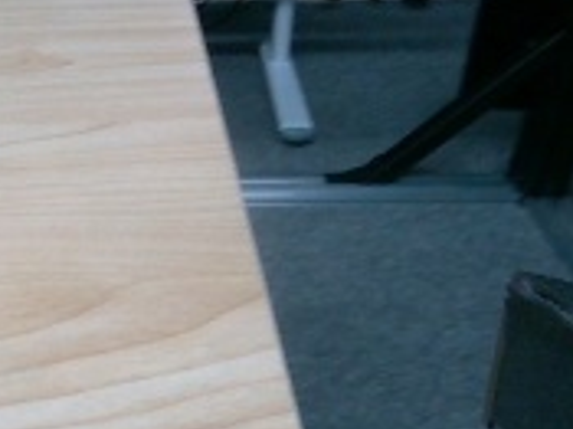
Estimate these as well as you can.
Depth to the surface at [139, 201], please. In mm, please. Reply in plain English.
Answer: Approximately 230 millimeters.
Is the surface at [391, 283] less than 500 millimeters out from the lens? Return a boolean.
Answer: false
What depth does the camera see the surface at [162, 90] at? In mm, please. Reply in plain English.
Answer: Estimated at 300 millimeters.
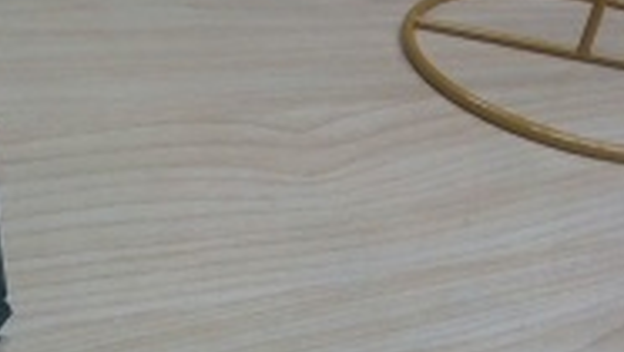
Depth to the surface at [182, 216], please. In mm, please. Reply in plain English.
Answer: Approximately 214 millimeters.
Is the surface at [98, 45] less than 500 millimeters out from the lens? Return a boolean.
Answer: true
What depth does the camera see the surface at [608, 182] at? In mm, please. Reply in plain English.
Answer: Estimated at 249 millimeters.
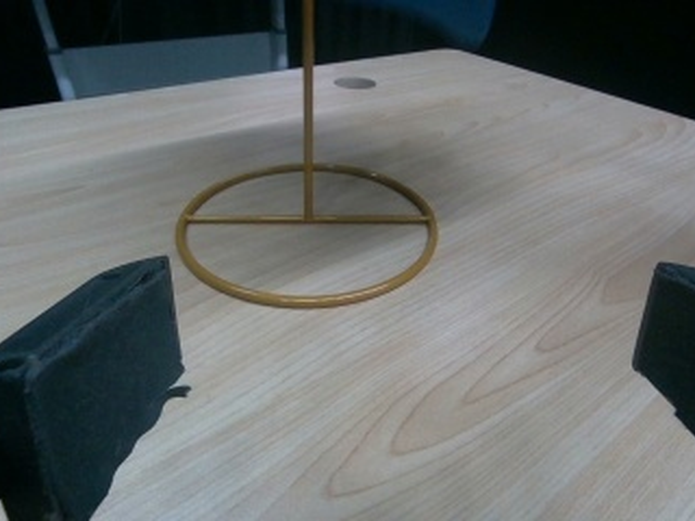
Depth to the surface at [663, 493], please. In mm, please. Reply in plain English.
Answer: Approximately 162 millimeters.
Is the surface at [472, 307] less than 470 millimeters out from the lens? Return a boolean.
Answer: true
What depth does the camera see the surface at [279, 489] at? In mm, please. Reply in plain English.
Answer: Estimated at 162 millimeters.
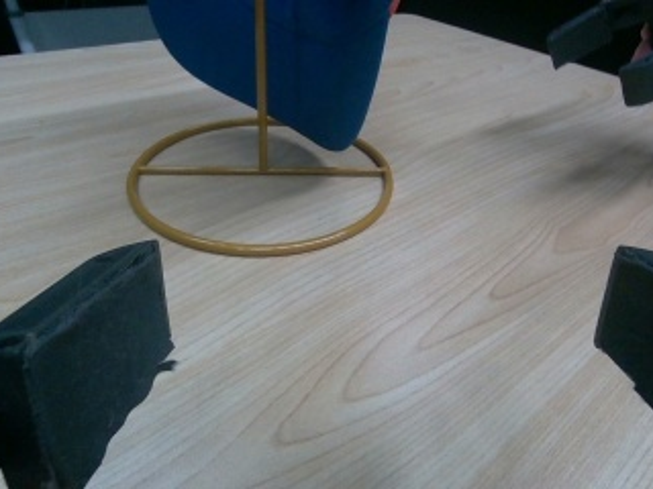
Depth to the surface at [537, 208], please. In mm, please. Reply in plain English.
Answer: Approximately 267 millimeters.
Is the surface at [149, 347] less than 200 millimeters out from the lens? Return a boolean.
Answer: true
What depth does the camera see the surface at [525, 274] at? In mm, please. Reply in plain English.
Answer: Estimated at 219 millimeters.
